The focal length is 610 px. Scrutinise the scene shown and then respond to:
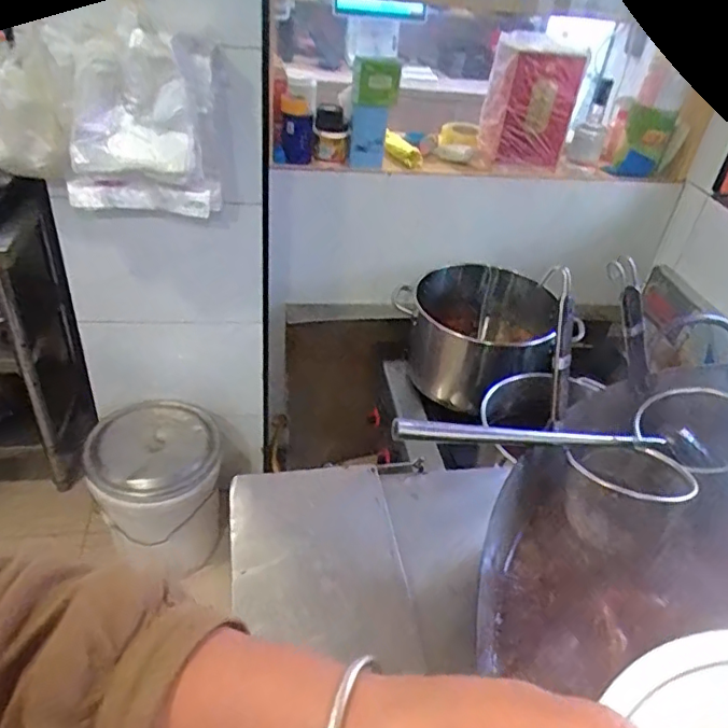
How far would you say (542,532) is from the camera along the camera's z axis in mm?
665

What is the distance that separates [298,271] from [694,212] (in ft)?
3.54

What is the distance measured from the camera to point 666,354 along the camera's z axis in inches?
33.47

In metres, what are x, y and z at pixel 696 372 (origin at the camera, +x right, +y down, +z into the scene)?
(0.462, 0.011, 0.854)

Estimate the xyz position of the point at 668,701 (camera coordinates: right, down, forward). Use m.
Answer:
(0.118, 0.131, 0.238)

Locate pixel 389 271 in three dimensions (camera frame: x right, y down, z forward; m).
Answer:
(0.072, -0.262, 1.748)

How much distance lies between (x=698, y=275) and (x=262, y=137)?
1209 mm

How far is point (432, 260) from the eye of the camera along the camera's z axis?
173.4cm

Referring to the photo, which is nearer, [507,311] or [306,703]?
[306,703]

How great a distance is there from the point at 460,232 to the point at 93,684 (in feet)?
5.21

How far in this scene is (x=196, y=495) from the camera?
4.508ft

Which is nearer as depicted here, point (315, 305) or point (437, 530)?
point (437, 530)

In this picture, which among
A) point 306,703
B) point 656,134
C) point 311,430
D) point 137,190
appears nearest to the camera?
point 306,703

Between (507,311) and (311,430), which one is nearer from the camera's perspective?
(507,311)

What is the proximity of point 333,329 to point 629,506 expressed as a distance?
1.21 meters

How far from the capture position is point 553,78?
5.026ft

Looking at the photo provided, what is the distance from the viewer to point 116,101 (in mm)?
1320

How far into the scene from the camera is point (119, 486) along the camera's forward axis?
1348mm

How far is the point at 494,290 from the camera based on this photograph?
5.167 ft

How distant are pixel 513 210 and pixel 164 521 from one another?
47.33 inches

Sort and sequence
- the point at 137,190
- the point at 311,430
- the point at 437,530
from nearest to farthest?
the point at 437,530, the point at 137,190, the point at 311,430

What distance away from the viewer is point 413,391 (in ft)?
5.48

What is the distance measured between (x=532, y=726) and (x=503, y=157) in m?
1.65
